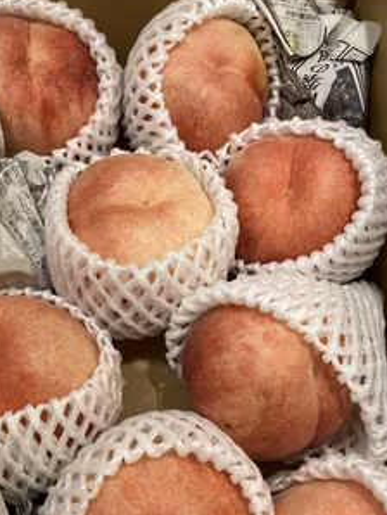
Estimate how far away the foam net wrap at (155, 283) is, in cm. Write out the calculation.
Edges: (44, 241), (237, 241)
Real size ≈ 10.6 cm
Size in pixels = 237 - 44 = 193 px
Focal length ≈ 560 px
Depth = focal length × real size / size in pixels = 560 × 10.6 / 193 = 30.8 cm
